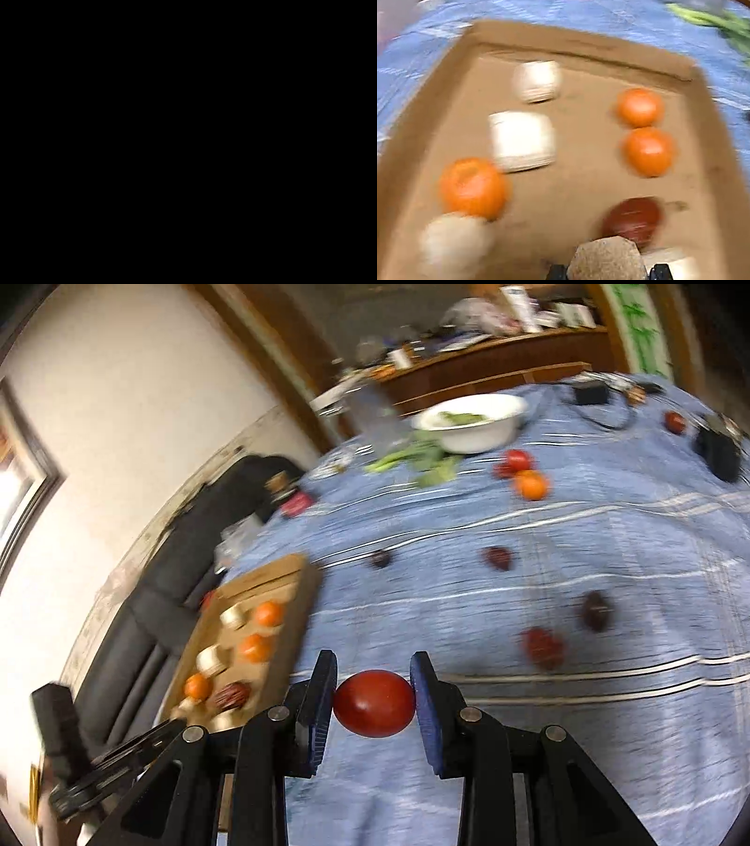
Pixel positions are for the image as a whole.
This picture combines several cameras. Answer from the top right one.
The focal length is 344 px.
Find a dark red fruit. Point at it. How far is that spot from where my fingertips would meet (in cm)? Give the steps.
Where the fingertips would meet: pixel (609, 274), depth ≈ 13.1 cm
Dark red fruit: pixel (632, 219), depth ≈ 17.4 cm
Ahead = object depth - fingertip depth = 17.4 - 13.1 = 4.3 cm
Right of the fingertips ≈ 1.2 cm
Down from the fingertips ≈ -1.7 cm
Distance = sqrt(ahead^2 + right^2 + down^2) = sqrt(4.3^2 + 1.2^2 + (-1.7)^2) = 4.8 cm
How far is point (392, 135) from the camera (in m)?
0.156
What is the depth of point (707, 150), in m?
0.253
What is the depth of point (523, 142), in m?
0.184
